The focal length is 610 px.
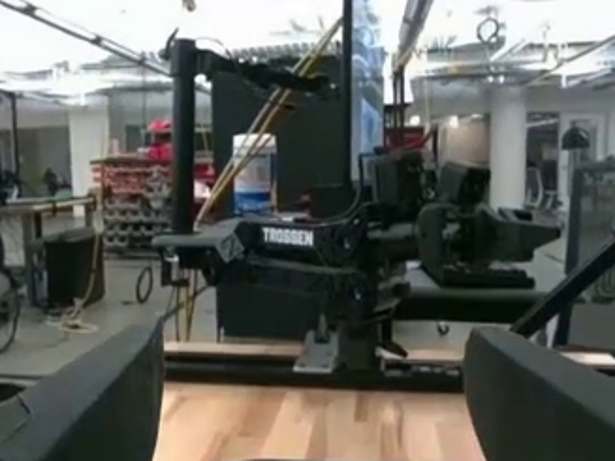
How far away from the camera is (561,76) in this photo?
498.7cm

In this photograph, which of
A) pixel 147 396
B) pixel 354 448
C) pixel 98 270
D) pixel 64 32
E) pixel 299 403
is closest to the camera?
pixel 147 396

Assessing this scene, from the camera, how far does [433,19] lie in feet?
16.39

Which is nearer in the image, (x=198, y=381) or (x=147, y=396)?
(x=147, y=396)

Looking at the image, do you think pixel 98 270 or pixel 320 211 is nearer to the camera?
pixel 320 211

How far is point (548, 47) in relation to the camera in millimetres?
4977

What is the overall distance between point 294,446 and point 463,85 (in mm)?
4873

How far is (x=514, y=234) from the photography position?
0.63 metres

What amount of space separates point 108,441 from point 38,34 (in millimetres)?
5891

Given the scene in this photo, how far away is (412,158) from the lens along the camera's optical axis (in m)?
0.72

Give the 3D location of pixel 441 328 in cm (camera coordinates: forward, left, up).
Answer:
(82.4, -17.5, -13.0)

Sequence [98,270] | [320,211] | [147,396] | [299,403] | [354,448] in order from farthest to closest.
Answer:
1. [98,270]
2. [320,211]
3. [299,403]
4. [354,448]
5. [147,396]

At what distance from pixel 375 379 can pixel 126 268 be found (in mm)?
4578

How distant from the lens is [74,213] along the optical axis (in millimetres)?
4735

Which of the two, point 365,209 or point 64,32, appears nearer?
point 365,209

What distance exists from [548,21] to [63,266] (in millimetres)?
4162

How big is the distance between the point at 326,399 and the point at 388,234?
203mm

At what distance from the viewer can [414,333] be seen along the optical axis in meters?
0.82

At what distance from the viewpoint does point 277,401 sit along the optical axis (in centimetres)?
68.1

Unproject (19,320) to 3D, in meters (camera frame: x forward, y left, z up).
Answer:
(4.383, 2.152, -0.675)

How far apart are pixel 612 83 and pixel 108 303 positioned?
4.28 metres

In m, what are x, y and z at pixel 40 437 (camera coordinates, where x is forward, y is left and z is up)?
(0.063, 0.029, -0.022)

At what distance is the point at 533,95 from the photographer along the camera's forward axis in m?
5.05
